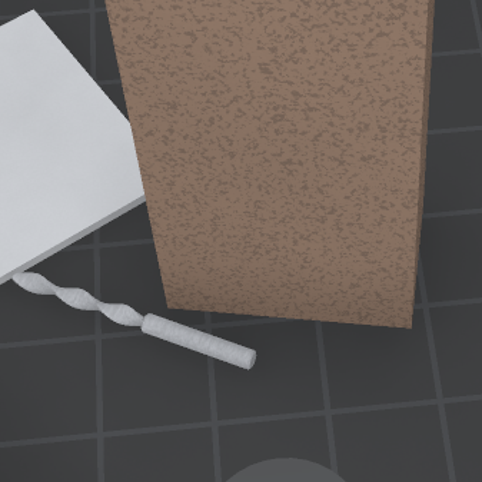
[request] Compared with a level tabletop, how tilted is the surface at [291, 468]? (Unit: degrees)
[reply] 0°
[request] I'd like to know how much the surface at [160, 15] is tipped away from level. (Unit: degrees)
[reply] 90°
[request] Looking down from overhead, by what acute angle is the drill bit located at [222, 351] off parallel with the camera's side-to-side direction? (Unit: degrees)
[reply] 24°
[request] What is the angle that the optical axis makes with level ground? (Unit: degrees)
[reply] 56°
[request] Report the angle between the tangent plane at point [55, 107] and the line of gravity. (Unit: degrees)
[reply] 90°
